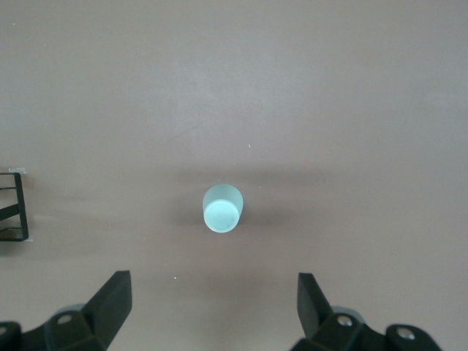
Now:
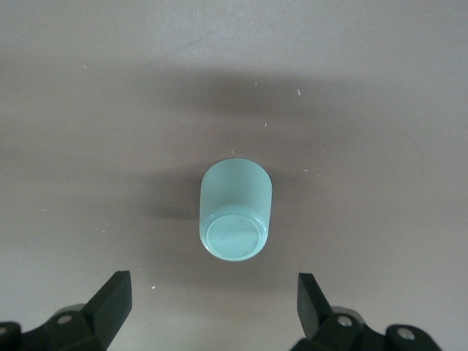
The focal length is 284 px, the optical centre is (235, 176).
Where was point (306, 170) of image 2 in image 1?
[260, 187]
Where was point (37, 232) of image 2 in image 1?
[103, 243]
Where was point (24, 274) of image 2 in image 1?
[91, 276]
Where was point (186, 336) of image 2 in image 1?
[199, 318]
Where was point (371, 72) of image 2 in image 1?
[283, 133]
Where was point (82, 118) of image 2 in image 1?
[137, 169]
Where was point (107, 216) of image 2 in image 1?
[147, 227]
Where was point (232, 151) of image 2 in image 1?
[219, 180]
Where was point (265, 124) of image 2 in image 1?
[234, 163]
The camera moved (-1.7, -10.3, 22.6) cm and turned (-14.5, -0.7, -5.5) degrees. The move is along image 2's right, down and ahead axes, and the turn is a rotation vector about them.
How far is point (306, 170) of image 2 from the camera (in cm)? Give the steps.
In image 1: (260, 187)
Lens distortion: small
Corrected for the turn = (260, 187) rotated by (14.5, 0.7, 5.5) degrees = (266, 117)
Parallax in y = 117 − 170 = -53 px
Pixels from centre = 117 − 176 = -59 px
Depth = (focal length × move down − pixels from centre × move ahead) ÷ parallax = (284 × (-10.3) − (-59) × 22.6) ÷ (-53) = (-2925.2 − (-1333.4)) ÷ (-53) = -1591.8 ÷ (-53) = 30.0 cm
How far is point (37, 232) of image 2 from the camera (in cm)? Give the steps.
In image 1: (103, 243)
Lens distortion: small
Corrected for the turn = (103, 243) rotated by (14.5, 0.7, 5.5) degrees = (108, 158)
Parallax in y = 158 − 232 = -74 px
Pixels from centre = 158 − 176 = -18 px
Depth = (focal length × move down − pixels from centre × move ahead) ÷ parallax = (284 × (-10.3) − (-18) × 22.6) ÷ (-74) = (-2925.2 − (-406.8)) ÷ (-74) = -2518.4 ÷ (-74) = 34.0 cm
